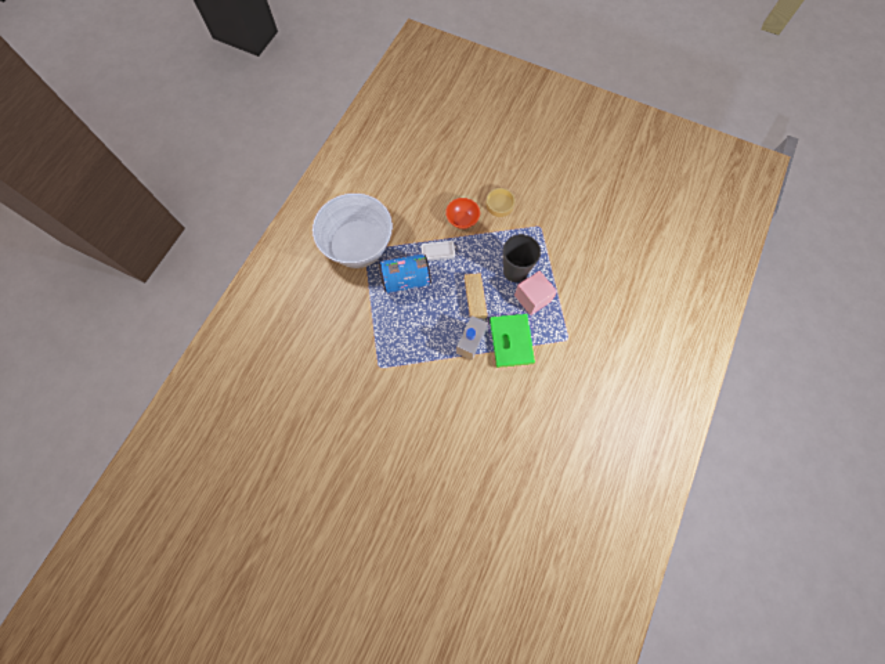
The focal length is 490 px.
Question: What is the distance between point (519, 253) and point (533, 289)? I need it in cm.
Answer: 11.1 cm

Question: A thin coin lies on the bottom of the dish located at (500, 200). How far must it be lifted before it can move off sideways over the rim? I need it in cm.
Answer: 1.9 cm

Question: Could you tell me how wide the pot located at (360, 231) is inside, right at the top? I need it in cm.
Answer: 17.7 cm

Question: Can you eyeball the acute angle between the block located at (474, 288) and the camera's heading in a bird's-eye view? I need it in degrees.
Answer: 7 deg

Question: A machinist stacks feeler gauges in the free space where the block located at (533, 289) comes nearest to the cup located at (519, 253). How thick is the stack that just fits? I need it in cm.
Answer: 1.1 cm

